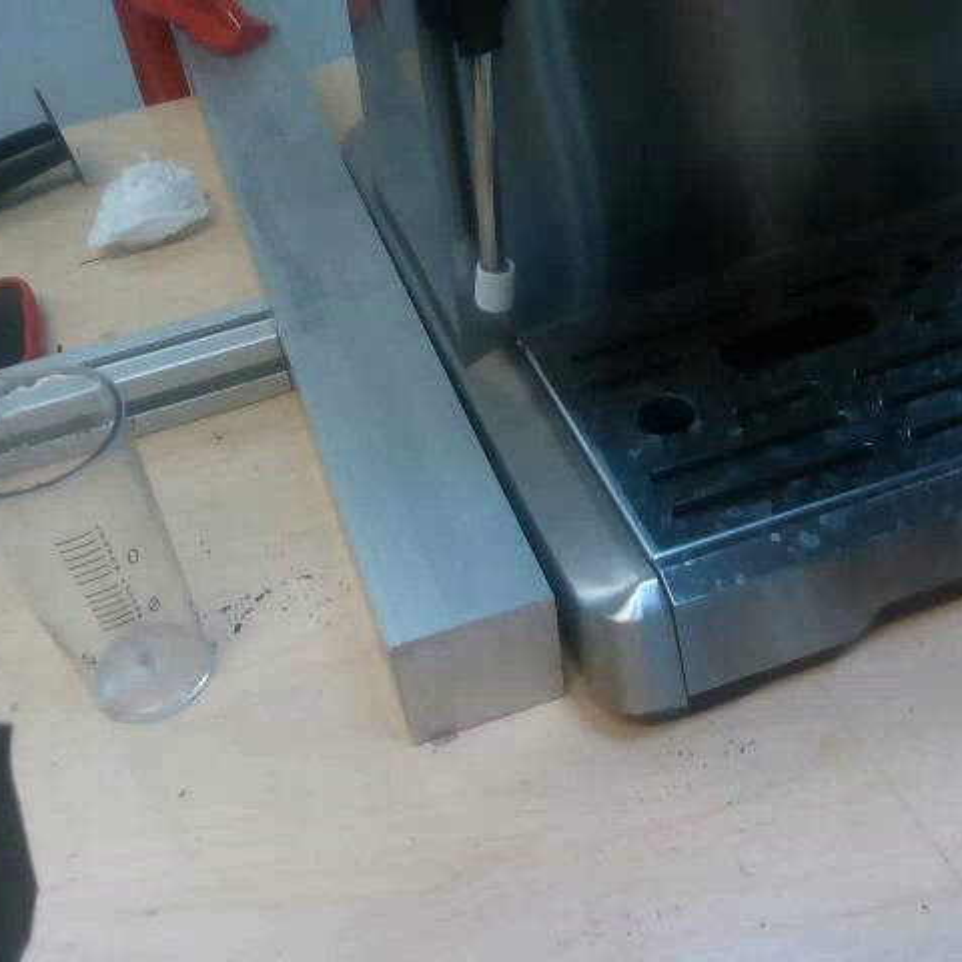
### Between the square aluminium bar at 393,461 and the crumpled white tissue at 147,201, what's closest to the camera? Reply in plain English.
Of the two, the square aluminium bar at 393,461 and the crumpled white tissue at 147,201, the one nearest the camera is the square aluminium bar.

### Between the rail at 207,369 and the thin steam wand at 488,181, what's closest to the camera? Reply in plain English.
Of the two, the rail at 207,369 and the thin steam wand at 488,181, the one nearest the camera is the thin steam wand.

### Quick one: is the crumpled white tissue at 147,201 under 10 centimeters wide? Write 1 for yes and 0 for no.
1

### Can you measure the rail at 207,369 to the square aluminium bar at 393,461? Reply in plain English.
The straight-line distance between the rail at 207,369 and the square aluminium bar at 393,461 is 12.3 centimeters.

